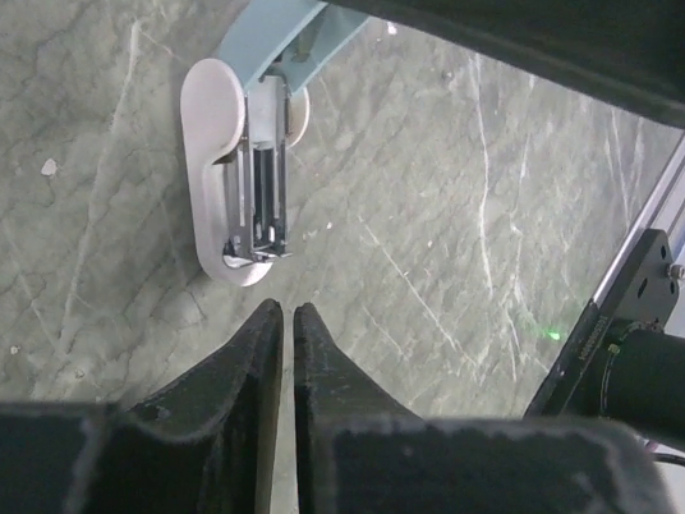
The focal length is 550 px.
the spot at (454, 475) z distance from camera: 1.3 inches
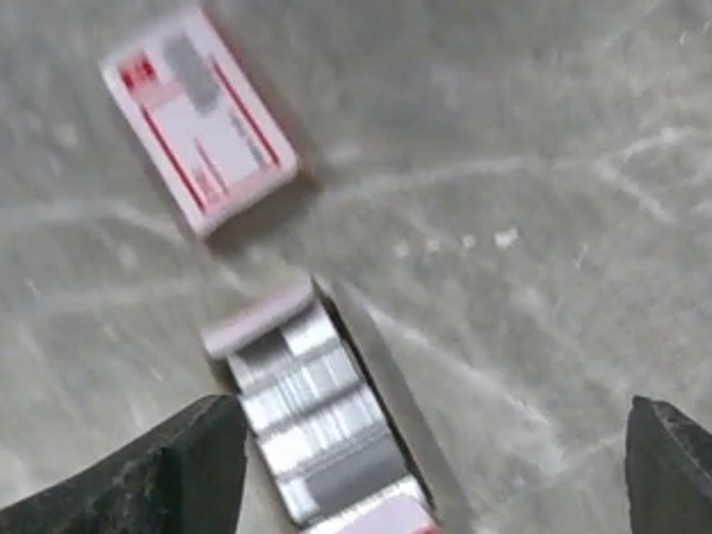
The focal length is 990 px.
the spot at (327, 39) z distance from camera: 12.5 inches
